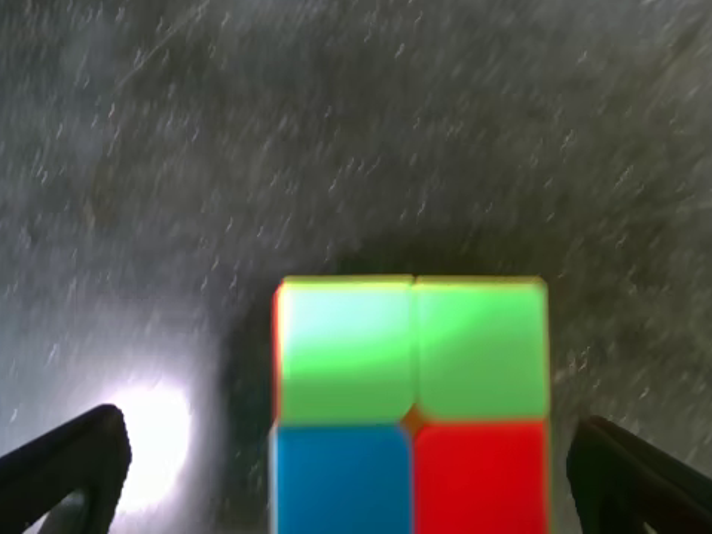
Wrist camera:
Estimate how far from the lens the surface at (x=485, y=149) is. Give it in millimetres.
143 millimetres

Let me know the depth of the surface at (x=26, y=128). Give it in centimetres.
13.7 centimetres

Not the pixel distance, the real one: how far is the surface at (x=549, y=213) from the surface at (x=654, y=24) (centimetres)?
6.8 centimetres

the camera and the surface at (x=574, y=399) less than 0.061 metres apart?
no

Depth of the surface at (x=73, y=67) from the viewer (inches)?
5.5 inches

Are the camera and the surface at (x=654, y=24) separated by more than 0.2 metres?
no

